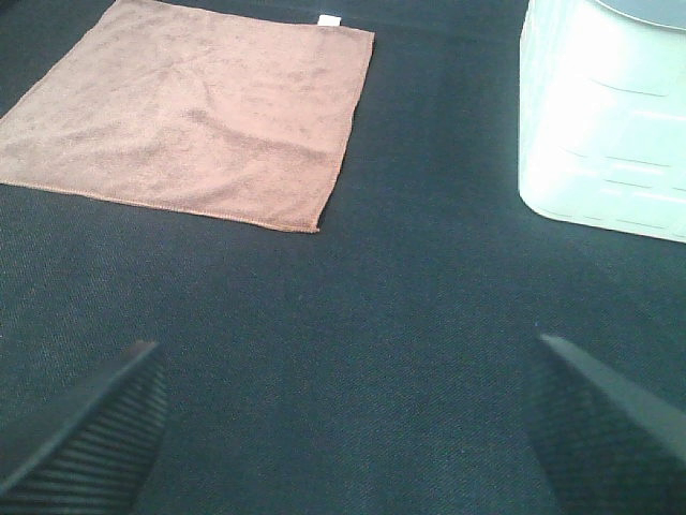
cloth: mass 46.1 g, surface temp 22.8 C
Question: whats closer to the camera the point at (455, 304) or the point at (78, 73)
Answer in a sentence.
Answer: Of the point at (455, 304) and the point at (78, 73), nearest the camera position is the point at (455, 304).

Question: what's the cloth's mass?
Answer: 46.1 g

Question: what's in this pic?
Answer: A brownish-pink cloth and part of a pale mint-coloured plastic container on a dark fabric surface, with two ridged gripper fingers at the bottom.

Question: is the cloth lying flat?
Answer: Yes, it's spread out flat.

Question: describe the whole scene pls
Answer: A dark woven fabric covers the work surface, with a brownish-pink cloth spread out at the upper left and a pale mint container partly cut off at the upper right. Two blurry, ridged gripper fingers come in from the bottom corners, with nothing between them.

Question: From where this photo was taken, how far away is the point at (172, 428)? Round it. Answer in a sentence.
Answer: The point at (172, 428) appears at a camera distance of 35 cm.

